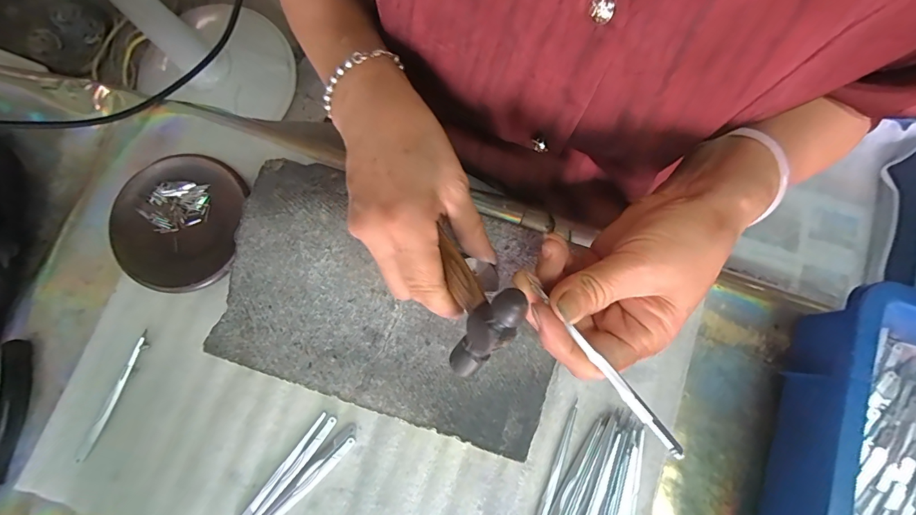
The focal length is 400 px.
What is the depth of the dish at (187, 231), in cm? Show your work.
Endpoints: (108, 221), (240, 221)
Real size ~ 11.1 cm
Size in pixels = 240 - 108 = 132 px
Depth = focal length * real size / size in pixels = 400 * 11.1 / 132 = 33.6 cm
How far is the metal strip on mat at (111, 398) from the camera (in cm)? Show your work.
Endpoints: (146, 338), (77, 462)
Real size ~ 11.1 cm
Size in pixels = sqrt((146 - 77)**2 + (462 - 338)**2) = 142 px
Depth = focal length * real size / size in pixels = 400 * 11.1 / 142 = 31.3 cm
